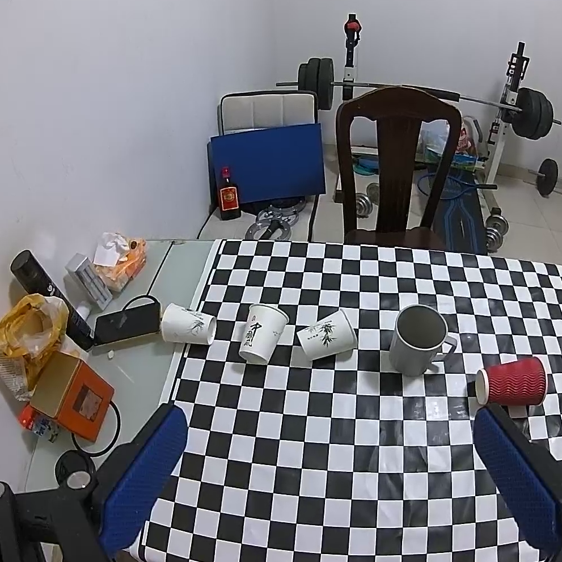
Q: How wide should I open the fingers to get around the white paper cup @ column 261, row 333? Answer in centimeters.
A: 6.2
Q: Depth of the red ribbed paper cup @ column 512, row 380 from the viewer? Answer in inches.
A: 19.6
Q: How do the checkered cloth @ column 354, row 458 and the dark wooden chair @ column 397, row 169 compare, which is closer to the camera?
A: checkered cloth
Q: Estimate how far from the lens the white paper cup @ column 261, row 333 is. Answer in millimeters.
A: 573
